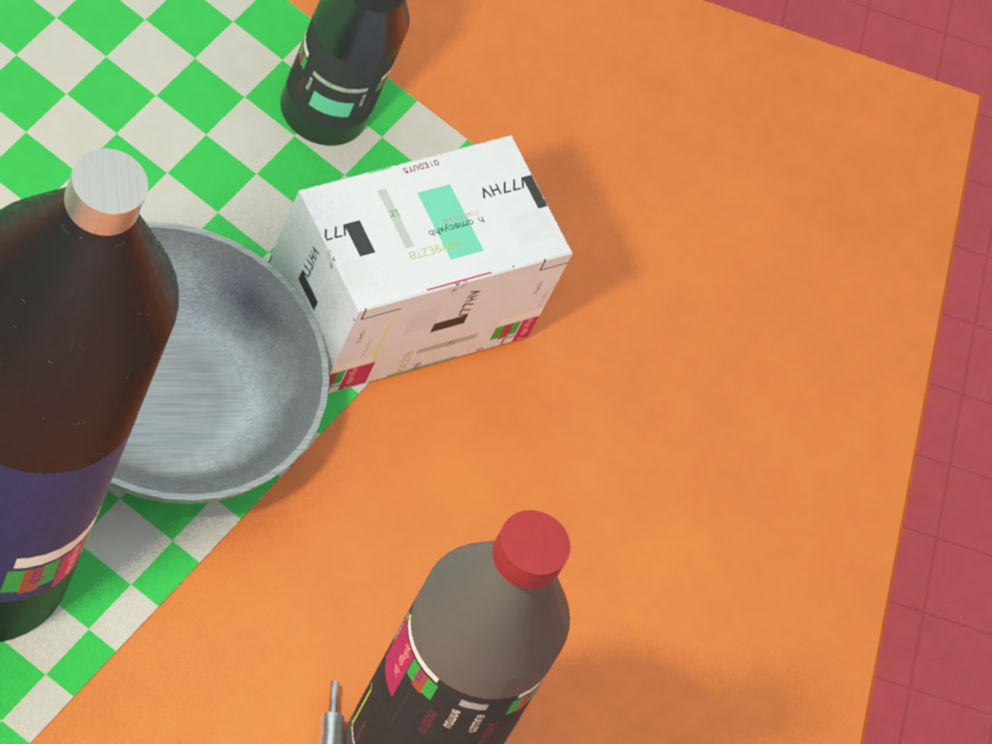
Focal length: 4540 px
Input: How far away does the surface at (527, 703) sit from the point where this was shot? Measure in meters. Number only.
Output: 1.94
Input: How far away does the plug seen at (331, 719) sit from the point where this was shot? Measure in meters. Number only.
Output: 2.01
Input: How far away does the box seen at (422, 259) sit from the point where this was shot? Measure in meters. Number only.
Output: 2.06
